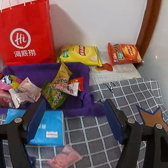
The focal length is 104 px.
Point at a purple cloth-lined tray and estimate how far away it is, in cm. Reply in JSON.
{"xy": [42, 69], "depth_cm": 40.5}
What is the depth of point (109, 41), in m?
0.494
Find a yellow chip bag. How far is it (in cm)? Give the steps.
Pixel: (79, 56)
Edge pixels: (59, 54), (99, 56)
Apparent size = sqrt((99 - 59)^2 + (56 - 54)^2) = 40 px
True size ≈ 17.5 cm
Depth = focal length * true size / apparent size = 104 * 17.5 / 40 = 45.5 cm
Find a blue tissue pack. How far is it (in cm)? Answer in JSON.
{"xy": [49, 128], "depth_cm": 20.2}
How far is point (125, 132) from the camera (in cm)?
6.3
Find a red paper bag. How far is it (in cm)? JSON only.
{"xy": [24, 34], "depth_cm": 30.9}
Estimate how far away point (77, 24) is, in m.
0.420
